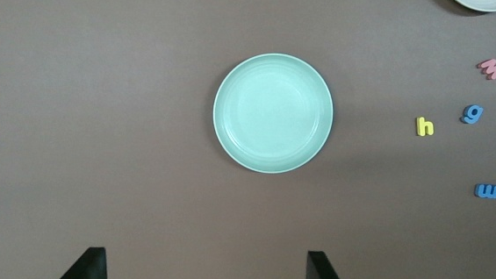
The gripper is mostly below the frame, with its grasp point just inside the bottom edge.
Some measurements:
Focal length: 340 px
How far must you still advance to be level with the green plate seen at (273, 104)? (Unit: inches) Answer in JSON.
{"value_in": 16.9}

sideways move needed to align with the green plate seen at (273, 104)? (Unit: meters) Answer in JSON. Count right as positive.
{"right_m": 0.087}

